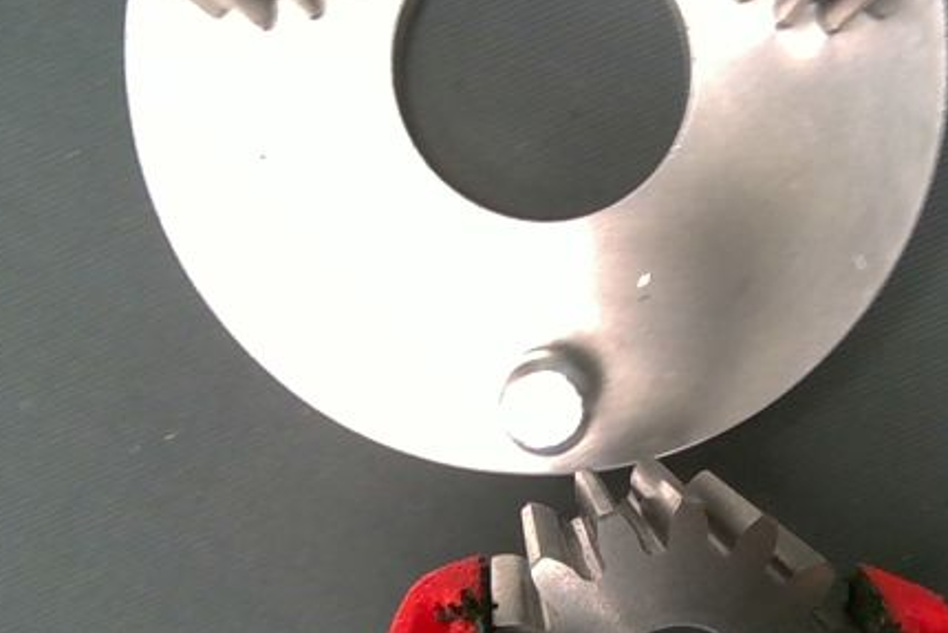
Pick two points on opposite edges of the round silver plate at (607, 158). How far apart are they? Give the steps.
Actual span ≈ 13.3 cm
Opposite edges: (142, 158), (935, 158)
Span in pixels = 935 − 142 = 793 px
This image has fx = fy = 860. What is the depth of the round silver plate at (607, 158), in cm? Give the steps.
Depth = focal length × actual span ÷ span in pixels = 860 × 13.3 ÷ 793 = 14.4 cm
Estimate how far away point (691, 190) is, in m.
0.145
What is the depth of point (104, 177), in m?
0.147
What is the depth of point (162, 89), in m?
0.139
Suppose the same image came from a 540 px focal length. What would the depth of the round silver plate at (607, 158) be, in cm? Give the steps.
Depth = focal length × actual span ÷ span in pixels = 540 × 13.3 ÷ 793 = 9.1 cm
